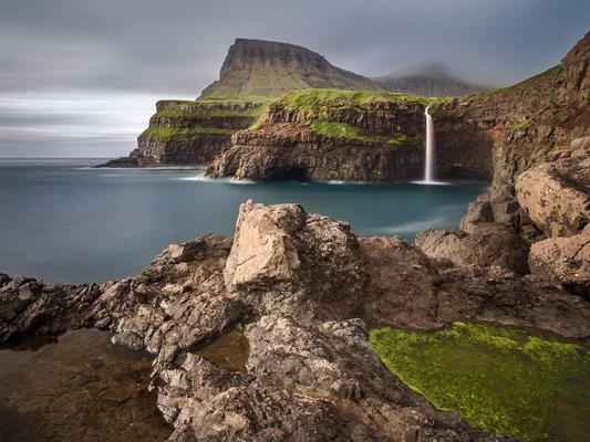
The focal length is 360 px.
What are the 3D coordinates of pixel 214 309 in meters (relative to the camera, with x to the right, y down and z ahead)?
(-2.21, 2.44, 9.82)

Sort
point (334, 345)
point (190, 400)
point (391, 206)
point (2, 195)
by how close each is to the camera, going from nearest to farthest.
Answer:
point (190, 400), point (334, 345), point (391, 206), point (2, 195)

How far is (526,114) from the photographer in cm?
5335

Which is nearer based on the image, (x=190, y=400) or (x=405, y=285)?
(x=190, y=400)

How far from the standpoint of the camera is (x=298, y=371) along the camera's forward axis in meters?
6.90

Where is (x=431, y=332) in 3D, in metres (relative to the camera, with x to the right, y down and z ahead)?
(3.81, 3.10, 9.97)

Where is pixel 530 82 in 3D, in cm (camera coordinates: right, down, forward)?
(3709, -2186, 5602)

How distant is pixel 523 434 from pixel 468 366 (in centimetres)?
216

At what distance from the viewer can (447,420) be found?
5954mm

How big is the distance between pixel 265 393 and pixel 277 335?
237cm

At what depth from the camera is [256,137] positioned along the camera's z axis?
7910 cm

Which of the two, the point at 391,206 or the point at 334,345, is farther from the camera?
the point at 391,206

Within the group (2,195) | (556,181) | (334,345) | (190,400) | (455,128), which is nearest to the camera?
(190,400)

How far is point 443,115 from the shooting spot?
70.9m

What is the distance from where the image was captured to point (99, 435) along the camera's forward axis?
640cm

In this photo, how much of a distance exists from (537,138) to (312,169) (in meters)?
44.4

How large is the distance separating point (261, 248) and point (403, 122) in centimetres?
7366

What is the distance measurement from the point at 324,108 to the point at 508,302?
242ft

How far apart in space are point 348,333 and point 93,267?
61.5ft

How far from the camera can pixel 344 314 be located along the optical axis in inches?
411

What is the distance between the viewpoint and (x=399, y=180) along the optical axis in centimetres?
7508

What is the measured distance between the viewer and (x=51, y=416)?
6.97 metres

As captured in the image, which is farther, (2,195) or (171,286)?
(2,195)
